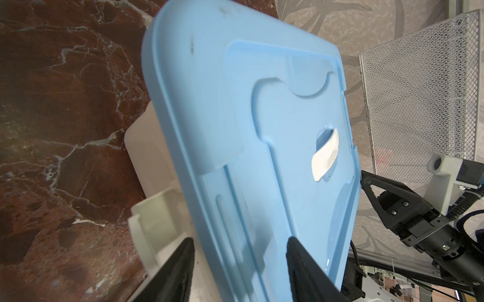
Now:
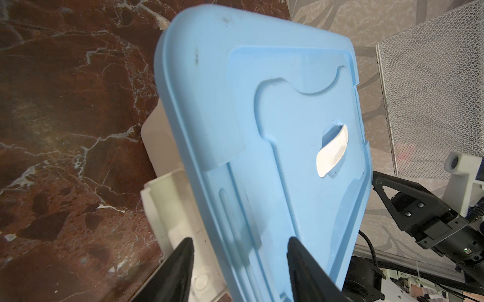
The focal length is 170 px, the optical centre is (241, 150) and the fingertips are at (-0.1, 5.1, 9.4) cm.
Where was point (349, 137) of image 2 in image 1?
[339, 141]
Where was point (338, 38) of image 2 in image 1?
[327, 44]
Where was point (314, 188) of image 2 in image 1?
[310, 192]
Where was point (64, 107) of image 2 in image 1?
[33, 111]
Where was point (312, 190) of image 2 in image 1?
[308, 195]
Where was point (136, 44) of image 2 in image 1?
[119, 43]
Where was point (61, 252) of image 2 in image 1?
[28, 276]
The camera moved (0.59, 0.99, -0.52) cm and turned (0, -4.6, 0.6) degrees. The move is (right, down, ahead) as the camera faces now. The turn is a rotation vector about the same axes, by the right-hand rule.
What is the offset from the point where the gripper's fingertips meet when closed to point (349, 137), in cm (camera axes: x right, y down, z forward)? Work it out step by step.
In image 1: (339, 141)
Lens distortion: small
With the camera's turn undone = (339, 141) rotated by (0, 4.6, -0.6) degrees = (358, 139)
Parallax in x = 358 − 349 = 9 px, too small to triangulate
Depth by eye ≈ 23.1 cm
Right of the camera ≈ 14.7 cm
Down from the camera ≈ -1.6 cm
From the fingertips = (right, down, depth) − fingertips = (14.7, -1.6, 23.1) − (-0.1, 5.1, 9.4) = (14.8, -6.7, 13.7) cm
Is that point where the fingertips would close? no
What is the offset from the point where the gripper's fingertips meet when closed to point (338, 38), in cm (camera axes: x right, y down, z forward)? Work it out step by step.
In image 1: (327, 44)
Lens distortion: small
With the camera's turn undone = (327, 44) rotated by (0, 4.6, -0.6) degrees = (344, 38)
Parallax in x = 344 − 338 = 6 px, too small to triangulate
Depth by eye ≈ 21.9 cm
Right of the camera ≈ 12.6 cm
Down from the camera ≈ -13.5 cm
From the fingertips = (right, down, depth) − fingertips = (12.6, -13.5, 21.9) − (-0.1, 5.1, 9.4) = (12.7, -18.6, 12.5) cm
Is that point where the fingertips would close? no
